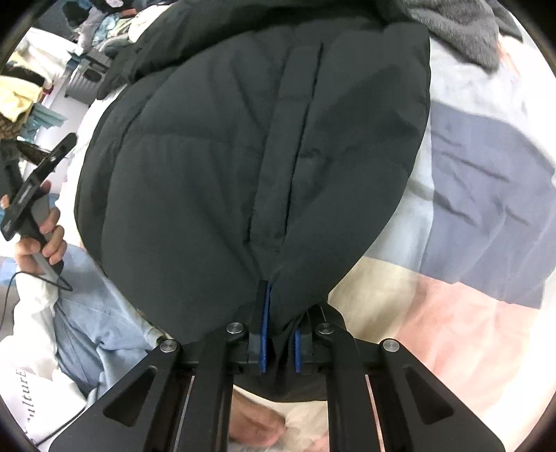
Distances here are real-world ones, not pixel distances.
The straight-line distance between the spot at pixel (384, 75) and the spot at pixel (297, 319) is 14.2cm.
In this image, the depth of the spot at pixel (379, 77) is roughly 9.0cm.
The spot at pixel (189, 230) and the spot at pixel (127, 237) sit about 6.8cm from each other.
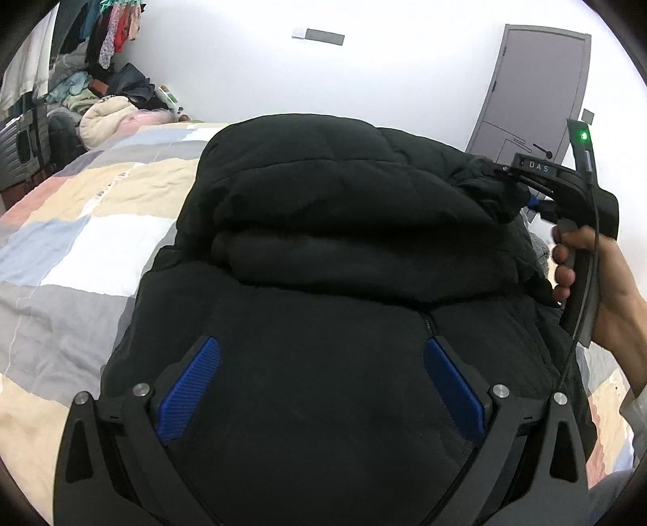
The straight-line distance between the spot at pixel (446, 326) and the spot at pixel (475, 136) is 209.7cm.
In this image, the depth of the spot at pixel (263, 435) is roughly 11.4cm.
The spot at pixel (163, 310) and the spot at pixel (380, 97) sit about 183.5cm from each other.
